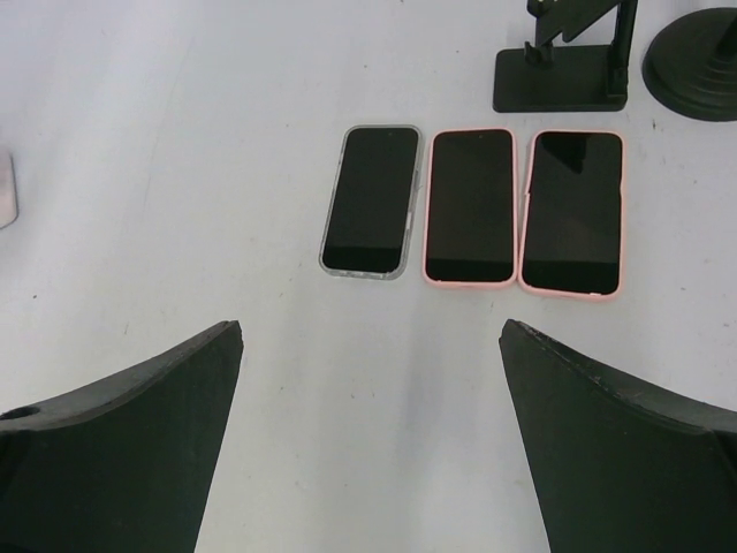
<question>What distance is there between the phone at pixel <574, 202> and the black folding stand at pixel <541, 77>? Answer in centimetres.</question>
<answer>That's roughly 13.7 centimetres.</answer>
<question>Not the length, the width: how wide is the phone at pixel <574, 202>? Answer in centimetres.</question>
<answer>I'd estimate 7.4 centimetres.</answer>
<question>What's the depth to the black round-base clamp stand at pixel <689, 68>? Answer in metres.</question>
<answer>It's 0.375 metres away.</answer>
